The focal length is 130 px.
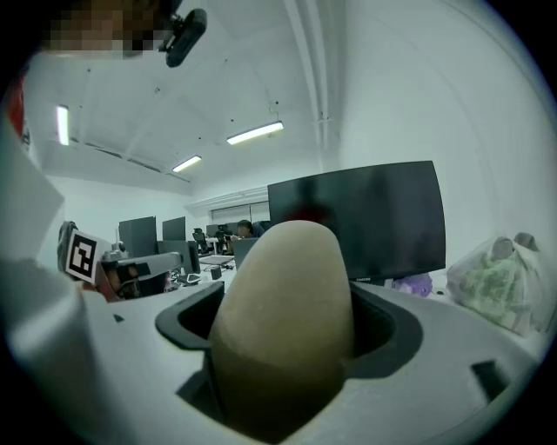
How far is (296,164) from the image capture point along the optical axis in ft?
10.682

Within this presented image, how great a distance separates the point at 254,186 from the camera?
3.644 meters

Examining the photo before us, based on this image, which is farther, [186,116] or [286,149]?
[286,149]

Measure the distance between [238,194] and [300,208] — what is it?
11.414 feet

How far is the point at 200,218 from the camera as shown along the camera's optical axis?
4.717 m

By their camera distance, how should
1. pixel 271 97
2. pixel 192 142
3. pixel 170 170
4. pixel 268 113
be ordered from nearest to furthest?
1. pixel 271 97
2. pixel 268 113
3. pixel 192 142
4. pixel 170 170

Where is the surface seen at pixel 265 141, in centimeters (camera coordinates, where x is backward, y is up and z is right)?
(-317.2, 208.7, -38.7)

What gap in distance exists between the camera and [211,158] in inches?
144.43

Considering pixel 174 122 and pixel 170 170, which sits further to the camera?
pixel 170 170

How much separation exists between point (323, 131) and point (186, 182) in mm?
5079

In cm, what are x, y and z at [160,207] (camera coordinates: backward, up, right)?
(-344.1, 40.3, -393.4)

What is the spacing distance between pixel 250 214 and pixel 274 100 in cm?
315.6

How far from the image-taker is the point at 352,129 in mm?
1451

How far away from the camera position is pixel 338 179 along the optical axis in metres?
0.393

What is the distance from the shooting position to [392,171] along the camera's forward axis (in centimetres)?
32.5

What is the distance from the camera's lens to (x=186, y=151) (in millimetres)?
3090

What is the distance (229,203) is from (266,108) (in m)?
3.034

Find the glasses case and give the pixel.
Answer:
(283,321)
